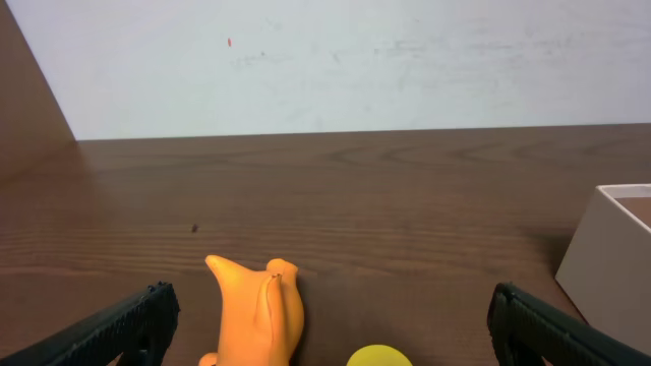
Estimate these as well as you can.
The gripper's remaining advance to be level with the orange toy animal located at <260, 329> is 72 mm.
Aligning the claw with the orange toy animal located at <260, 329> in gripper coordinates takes 41 mm left and 98 mm down.
